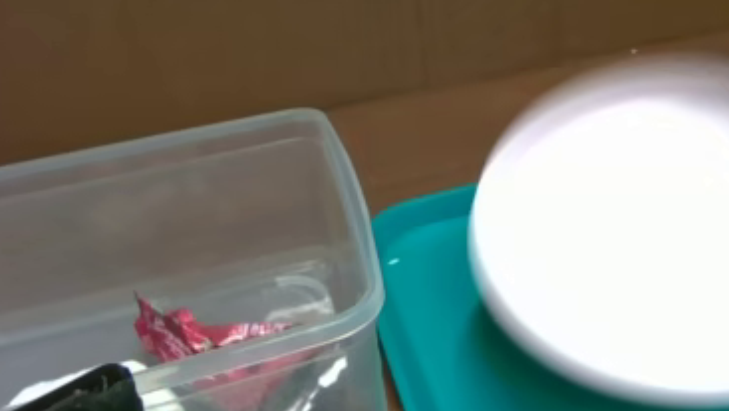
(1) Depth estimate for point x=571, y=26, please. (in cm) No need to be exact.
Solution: 62 cm.
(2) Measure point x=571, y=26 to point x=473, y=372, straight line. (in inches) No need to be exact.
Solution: 17 in.
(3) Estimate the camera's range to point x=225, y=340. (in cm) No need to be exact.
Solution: 36 cm.
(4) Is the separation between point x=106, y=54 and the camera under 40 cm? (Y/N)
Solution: N.
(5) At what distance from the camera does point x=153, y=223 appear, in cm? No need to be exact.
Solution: 38 cm.
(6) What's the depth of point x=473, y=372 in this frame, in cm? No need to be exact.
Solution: 32 cm.
